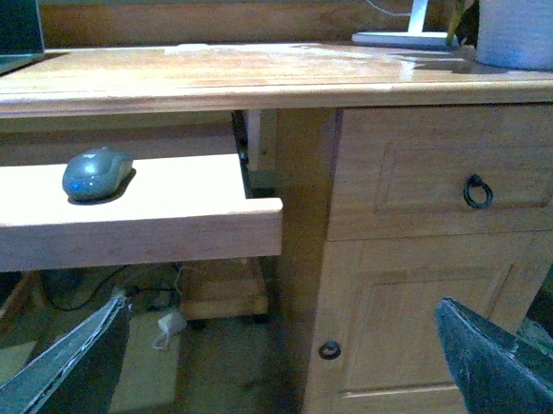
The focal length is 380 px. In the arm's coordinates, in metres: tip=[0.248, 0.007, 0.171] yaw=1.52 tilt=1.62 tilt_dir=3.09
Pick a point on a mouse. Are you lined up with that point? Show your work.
Mouse: at (95, 173)
Spot straight below the gripper: (277, 360)
Error right in the picture ≈ -0.153 m
Error up in the picture ≈ 0.257 m
Picture right, in the arm's axes = (cos(yaw), sin(yaw)) = (cos(1.52), sin(1.52)) = (0.051, 0.999)
Picture up, in the arm's axes = (-sin(yaw), cos(yaw)) = (-0.999, 0.051)
Move = error right · picture right + error up · picture up = -0.153 · (0.051, 0.999) + 0.257 · (-0.999, 0.051) = (-0.265, -0.140) m
Target = tip + move = (0.248, 0.007) + (-0.265, -0.140) = (-0.017, -0.133) m
Distance to move = √((-0.265)² + (-0.140)²) = 0.300 m
Lined up (within 0.02 m)? 0.300 ≥ 0.02, so no
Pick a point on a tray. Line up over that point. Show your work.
Tray: at (154, 218)
Spot straight below the gripper: (277, 360)
Error right in the picture ≈ -0.088 m
Error up in the picture ≈ 0.200 m
Picture right, in the arm's axes = (cos(yaw), sin(yaw)) = (cos(1.52), sin(1.52)) = (0.051, 0.999)
Picture up, in the arm's axes = (-sin(yaw), cos(yaw)) = (-0.999, 0.051)
Move = error right · picture right + error up · picture up = -0.088 · (0.051, 0.999) + 0.200 · (-0.999, 0.051) = (-0.204, -0.078) m
Target = tip + move = (0.248, 0.007) + (-0.204, -0.078) = (0.044, -0.071) m
Distance to move = √((-0.204)² + (-0.078)²) = 0.218 m
Lined up before the move (within 0.02 m)? 0.218 ≥ 0.02, so no
